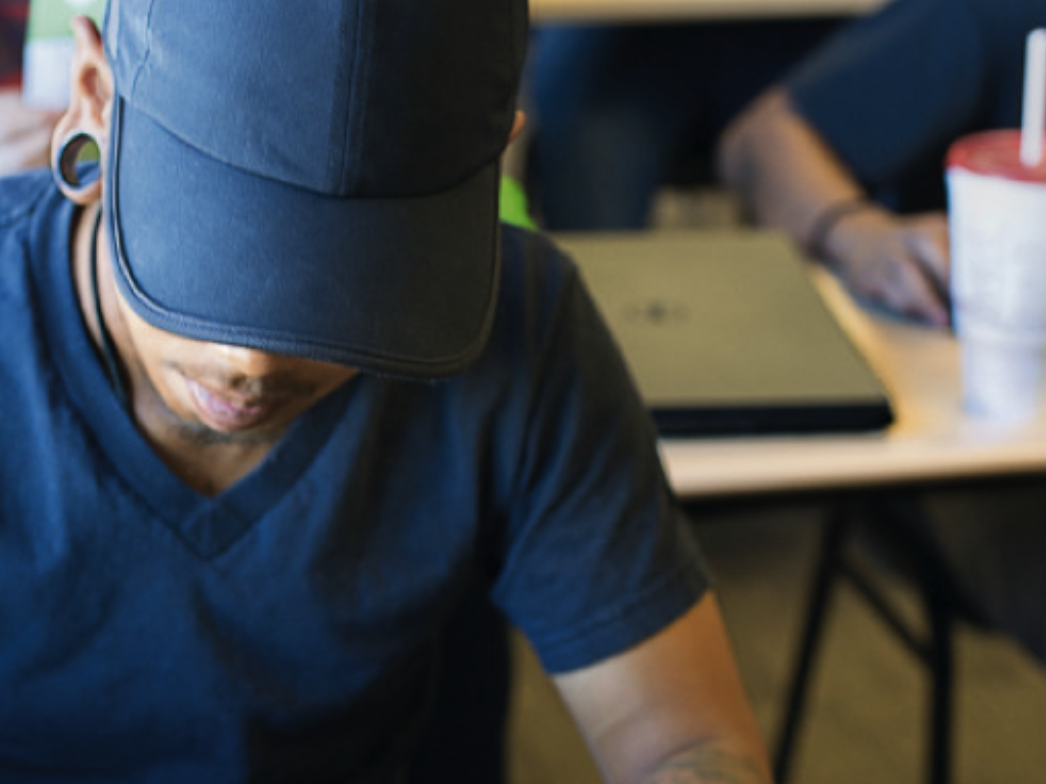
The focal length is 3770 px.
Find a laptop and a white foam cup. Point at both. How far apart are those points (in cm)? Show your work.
Laptop: pixel (729, 333), depth ≈ 233.2 cm
White foam cup: pixel (1022, 265), depth ≈ 219.8 cm
Offset across the image ≈ 16.7 cm
Depth offset = 233.2 - 219.8 = 13.4 cm
Total distance = √(offset across the image² + depth offset²) = √(16.7² + 13.4²) = 21.4 cm
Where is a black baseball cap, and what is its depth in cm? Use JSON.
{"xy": [314, 85], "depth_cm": 152.2}
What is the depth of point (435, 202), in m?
1.557
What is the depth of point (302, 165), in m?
1.525
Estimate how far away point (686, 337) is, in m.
2.328
